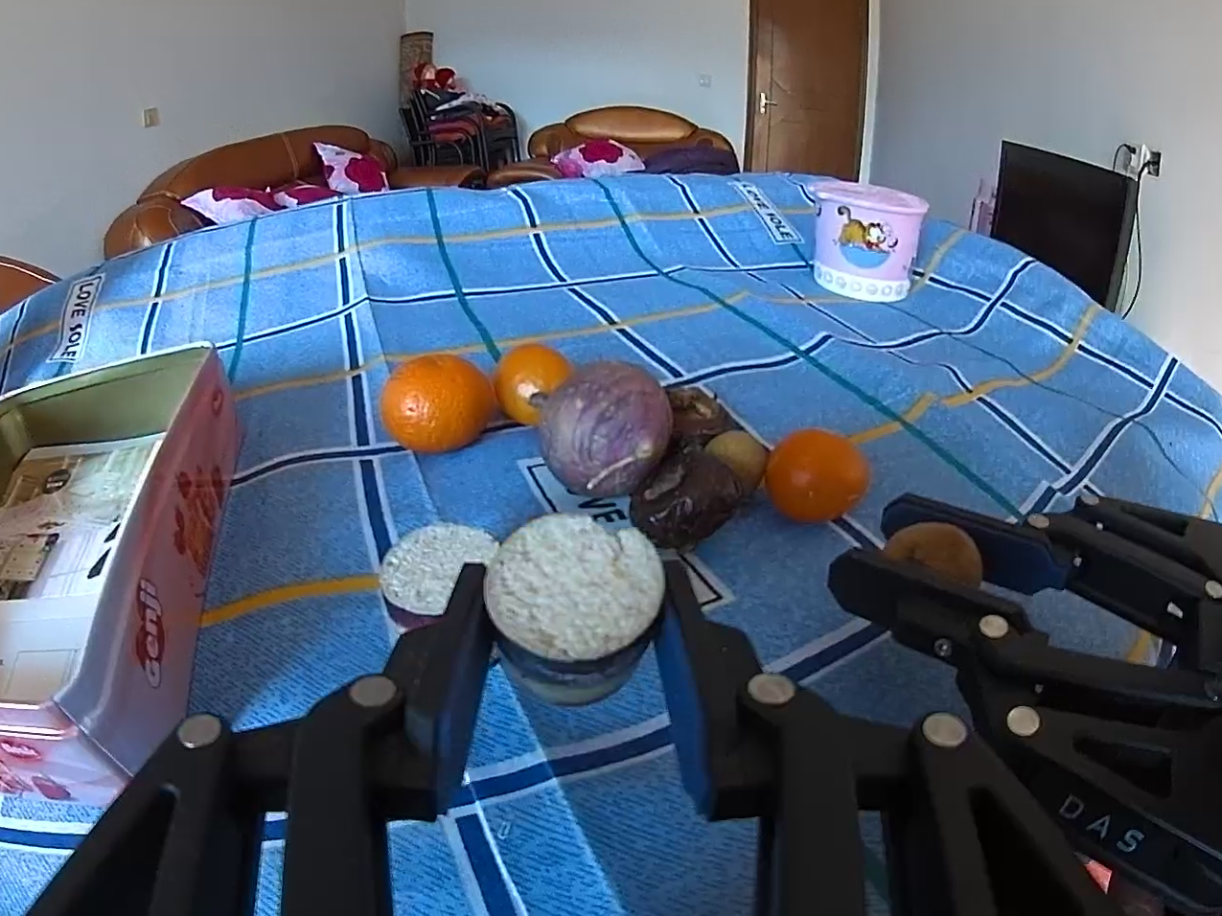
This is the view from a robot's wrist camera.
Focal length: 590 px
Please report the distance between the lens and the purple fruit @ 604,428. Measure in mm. Close to 190 mm.
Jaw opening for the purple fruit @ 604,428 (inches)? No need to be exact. That'd be about 2 in.
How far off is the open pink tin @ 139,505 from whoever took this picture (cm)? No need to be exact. About 14 cm from the camera.
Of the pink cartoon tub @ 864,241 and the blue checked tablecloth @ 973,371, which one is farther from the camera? The pink cartoon tub is further away.
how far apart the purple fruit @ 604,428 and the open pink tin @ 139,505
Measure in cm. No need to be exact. Around 15 cm, point to point.
